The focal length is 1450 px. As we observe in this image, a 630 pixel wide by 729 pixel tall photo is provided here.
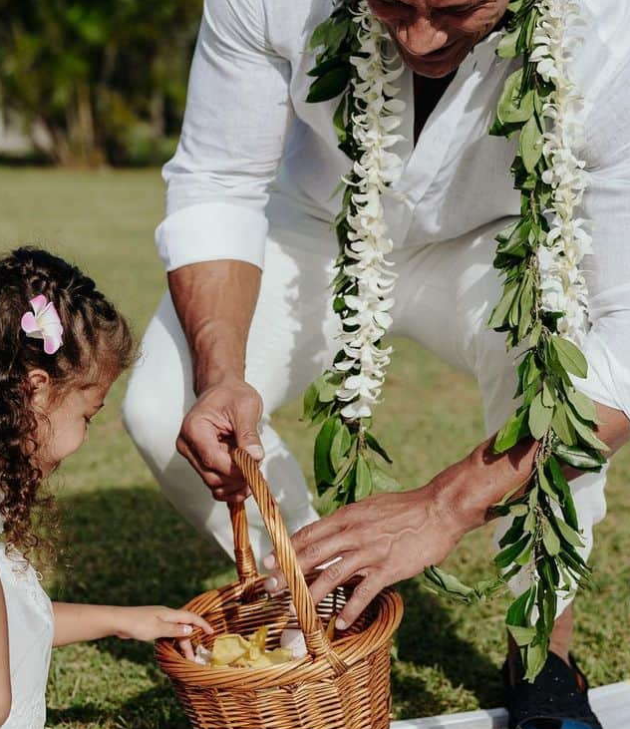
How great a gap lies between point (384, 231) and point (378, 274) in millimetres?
101

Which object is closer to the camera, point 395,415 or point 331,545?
point 331,545

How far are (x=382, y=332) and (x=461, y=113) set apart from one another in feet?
1.75

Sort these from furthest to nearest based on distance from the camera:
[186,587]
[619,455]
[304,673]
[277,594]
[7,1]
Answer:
1. [7,1]
2. [619,455]
3. [186,587]
4. [277,594]
5. [304,673]

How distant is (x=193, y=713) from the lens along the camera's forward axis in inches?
115

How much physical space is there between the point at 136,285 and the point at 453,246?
756cm

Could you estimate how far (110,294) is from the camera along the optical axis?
1039 cm

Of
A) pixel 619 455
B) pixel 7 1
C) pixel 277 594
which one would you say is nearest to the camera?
pixel 277 594

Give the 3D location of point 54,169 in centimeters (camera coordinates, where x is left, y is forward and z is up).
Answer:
(467, 2600, 350)

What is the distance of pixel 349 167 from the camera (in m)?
3.48

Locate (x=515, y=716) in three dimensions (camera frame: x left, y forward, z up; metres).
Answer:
(-0.44, 3.20, -0.78)

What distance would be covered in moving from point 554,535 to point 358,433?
1.78 feet

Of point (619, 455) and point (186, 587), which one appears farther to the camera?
point (619, 455)

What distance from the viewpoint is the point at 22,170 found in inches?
1024

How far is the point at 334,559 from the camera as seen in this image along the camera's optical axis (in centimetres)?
289

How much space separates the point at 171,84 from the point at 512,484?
22.6 m

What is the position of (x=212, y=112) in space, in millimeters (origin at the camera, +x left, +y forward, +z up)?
(245, 3484, 605)

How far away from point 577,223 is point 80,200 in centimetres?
1660

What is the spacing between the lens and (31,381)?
9.40ft

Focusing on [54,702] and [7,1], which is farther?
[7,1]

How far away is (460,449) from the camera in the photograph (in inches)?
250

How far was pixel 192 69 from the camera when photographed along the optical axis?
368 centimetres

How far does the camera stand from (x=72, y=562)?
4.68 metres
